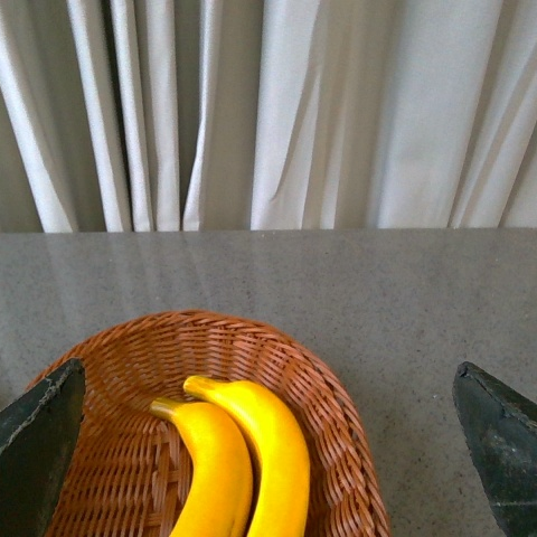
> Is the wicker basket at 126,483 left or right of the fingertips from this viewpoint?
left
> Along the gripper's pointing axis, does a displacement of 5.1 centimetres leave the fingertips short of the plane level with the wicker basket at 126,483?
Yes
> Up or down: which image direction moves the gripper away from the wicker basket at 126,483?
up
